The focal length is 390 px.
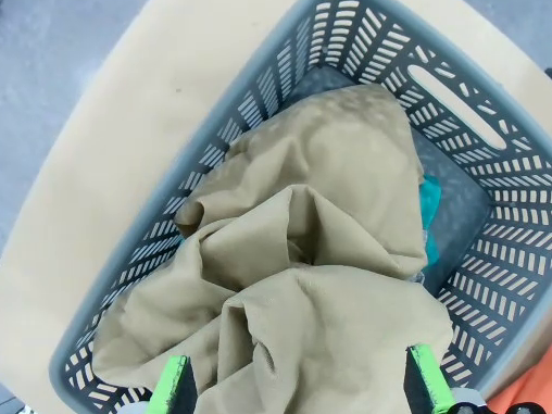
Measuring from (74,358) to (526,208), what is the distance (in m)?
0.338

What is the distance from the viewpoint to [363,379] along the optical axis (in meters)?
0.174

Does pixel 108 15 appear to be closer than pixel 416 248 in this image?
No

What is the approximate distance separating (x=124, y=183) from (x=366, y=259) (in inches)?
8.53

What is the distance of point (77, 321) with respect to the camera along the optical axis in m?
0.202

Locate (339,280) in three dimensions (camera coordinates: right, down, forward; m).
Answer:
(0.031, 0.036, 0.186)

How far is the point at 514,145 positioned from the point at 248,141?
0.549 feet

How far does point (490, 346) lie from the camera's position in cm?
21.1

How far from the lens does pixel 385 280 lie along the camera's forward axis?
0.197m

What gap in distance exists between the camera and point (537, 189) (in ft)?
0.769

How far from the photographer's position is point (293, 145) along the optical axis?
228mm

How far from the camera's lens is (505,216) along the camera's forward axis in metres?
0.284

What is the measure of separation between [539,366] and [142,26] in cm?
49.1

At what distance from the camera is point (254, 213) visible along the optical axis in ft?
0.643

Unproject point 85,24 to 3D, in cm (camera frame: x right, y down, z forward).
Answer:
(-66.3, -63.9, 115.6)

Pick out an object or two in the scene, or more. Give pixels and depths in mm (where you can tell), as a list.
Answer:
- khaki-tan garment [304, 273]: 183 mm
- teal garment [429, 208]

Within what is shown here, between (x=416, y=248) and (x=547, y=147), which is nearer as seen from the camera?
(x=547, y=147)

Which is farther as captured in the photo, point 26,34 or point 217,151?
point 26,34
